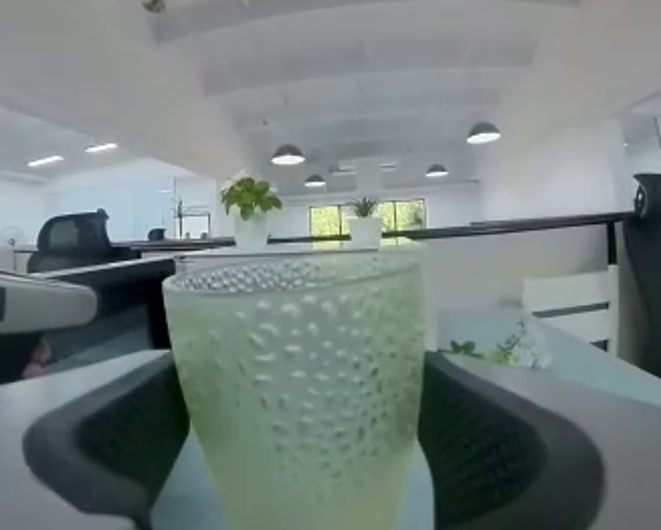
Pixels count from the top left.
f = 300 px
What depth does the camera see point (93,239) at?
0.996 m

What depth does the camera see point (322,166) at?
6.402 m

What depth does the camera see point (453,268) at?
0.990 m

